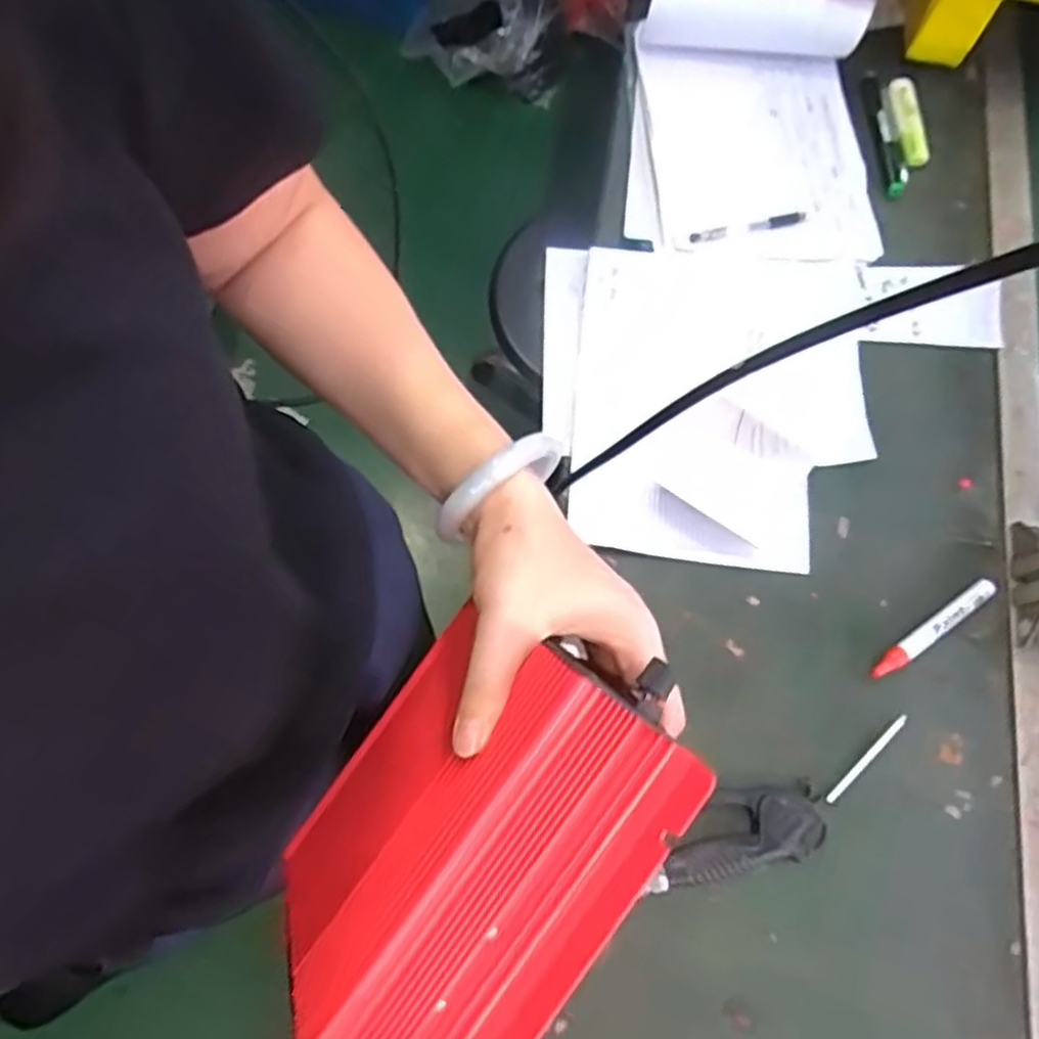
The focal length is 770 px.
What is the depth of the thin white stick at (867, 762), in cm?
60.8
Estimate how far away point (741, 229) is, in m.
0.74
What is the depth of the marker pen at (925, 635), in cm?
64.3
